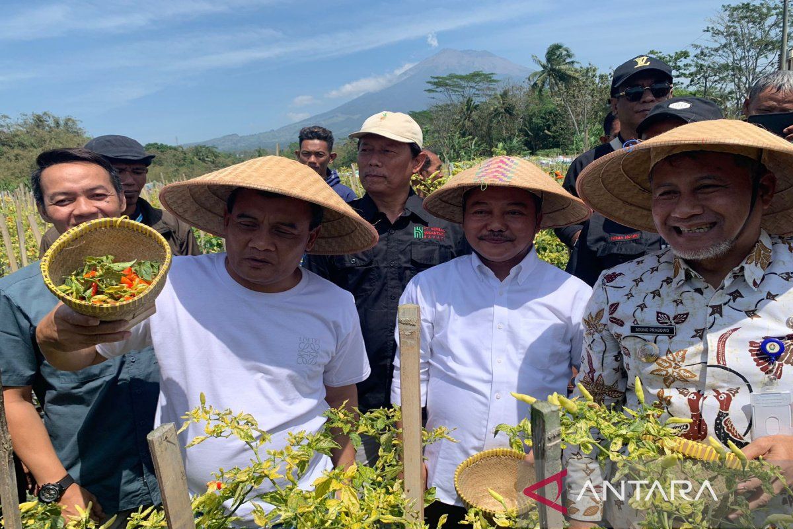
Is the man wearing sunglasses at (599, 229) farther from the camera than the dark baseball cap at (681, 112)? Yes.
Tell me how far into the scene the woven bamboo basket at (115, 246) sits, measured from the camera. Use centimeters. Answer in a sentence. That's 111.2 centimetres.
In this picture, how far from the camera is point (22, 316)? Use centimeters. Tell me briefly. Approximately 115.6 centimetres.
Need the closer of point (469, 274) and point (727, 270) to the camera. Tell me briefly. Closer: point (727, 270)
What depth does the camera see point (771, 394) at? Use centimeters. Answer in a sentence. The depth is 97.8 centimetres.
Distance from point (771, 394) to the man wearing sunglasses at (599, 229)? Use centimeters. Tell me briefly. Around 85.3 centimetres.
